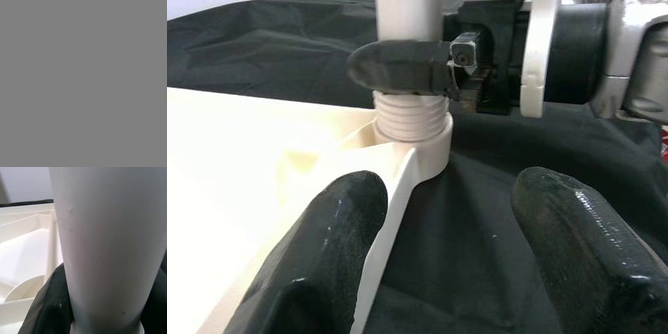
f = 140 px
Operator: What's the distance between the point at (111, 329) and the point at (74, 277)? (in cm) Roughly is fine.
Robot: About 3 centimetres.
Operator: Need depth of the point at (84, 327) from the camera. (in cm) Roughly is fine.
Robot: About 6 centimetres.
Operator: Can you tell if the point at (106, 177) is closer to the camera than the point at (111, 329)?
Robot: Yes.
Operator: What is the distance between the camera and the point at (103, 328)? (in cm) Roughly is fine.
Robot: About 6 centimetres.
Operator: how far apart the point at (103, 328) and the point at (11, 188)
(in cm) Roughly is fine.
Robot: About 51 centimetres.
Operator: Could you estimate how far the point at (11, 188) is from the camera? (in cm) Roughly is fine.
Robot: About 45 centimetres.
